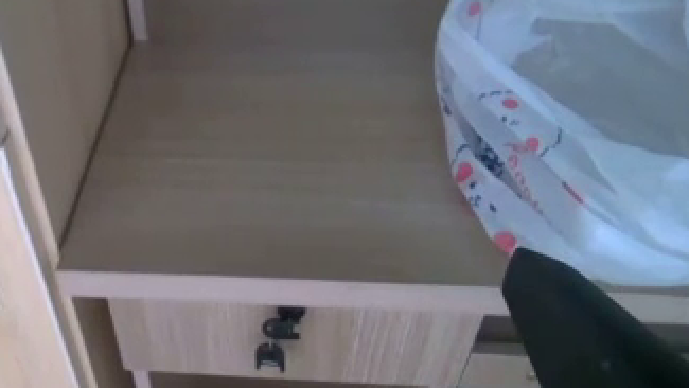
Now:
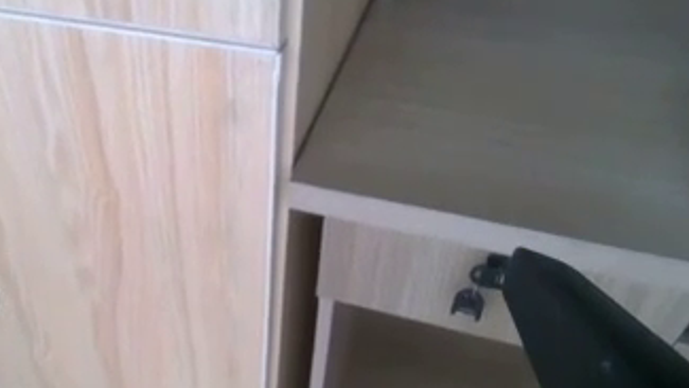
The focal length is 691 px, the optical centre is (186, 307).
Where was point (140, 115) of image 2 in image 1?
out of view
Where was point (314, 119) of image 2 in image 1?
[78, 192]
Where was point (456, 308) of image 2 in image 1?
[260, 361]
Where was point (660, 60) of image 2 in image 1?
[408, 74]
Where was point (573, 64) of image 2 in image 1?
[329, 90]
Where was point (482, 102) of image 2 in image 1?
[247, 145]
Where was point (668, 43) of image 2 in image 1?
[414, 56]
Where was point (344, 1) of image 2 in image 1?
[84, 64]
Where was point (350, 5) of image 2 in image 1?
[95, 65]
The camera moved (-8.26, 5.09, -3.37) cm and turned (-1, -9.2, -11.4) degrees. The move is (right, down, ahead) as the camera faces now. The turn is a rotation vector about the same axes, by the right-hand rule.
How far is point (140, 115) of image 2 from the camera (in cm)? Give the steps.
Same point in image 1: out of view, so can't triangulate
Depth ≈ 52.4 cm
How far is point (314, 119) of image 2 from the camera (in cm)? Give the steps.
Same point in image 1: (78, 192)
Lens distortion: small
Corrected for the turn = (78, 192) rotated by (1, 9.2, 11.4) degrees = (215, 173)
Shift in x = 215 - 314 = -99 px
Pixels from centre = 215 - 186 = 29 px
Depth = (focal length × move right - pixels from centre × move ahead) / shift = (691 × (-8.26) - 29 × (-3.37)) / (-99) = (-5707.66 - (-97.73)) / (-99) = -5609.93 / (-99) = 56.7 cm
